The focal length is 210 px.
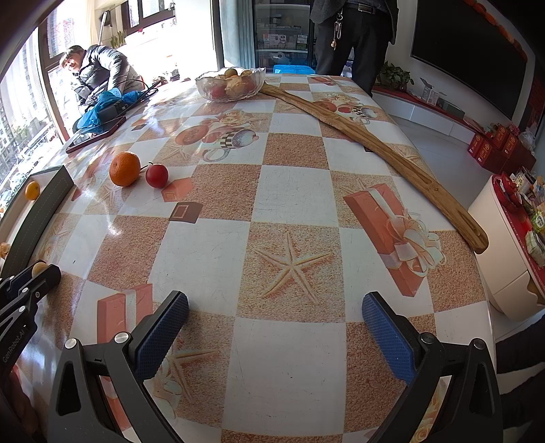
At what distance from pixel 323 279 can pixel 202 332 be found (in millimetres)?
74

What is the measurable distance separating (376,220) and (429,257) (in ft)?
0.161

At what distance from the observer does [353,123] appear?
8.57 inches

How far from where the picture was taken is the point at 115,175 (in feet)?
0.495

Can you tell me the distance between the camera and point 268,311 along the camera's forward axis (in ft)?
0.349

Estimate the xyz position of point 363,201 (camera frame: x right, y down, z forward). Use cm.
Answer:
(7.0, -2.3, 15.3)

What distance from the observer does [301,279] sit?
0.117 meters

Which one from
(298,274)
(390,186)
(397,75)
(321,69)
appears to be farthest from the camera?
(397,75)

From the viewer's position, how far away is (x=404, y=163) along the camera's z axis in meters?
0.170

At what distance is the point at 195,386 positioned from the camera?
8.0cm

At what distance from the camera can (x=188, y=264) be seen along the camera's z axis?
0.401 feet

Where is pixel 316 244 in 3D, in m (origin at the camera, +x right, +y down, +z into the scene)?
(0.026, 0.008, 0.131)

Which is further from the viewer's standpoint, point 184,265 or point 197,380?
point 184,265

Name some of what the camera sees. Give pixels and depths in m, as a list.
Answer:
- long wooden stick (375, 143): 0.191 m

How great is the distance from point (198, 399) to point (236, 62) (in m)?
1.576

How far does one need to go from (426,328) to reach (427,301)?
0.060 feet

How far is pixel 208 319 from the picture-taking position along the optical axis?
10.3cm
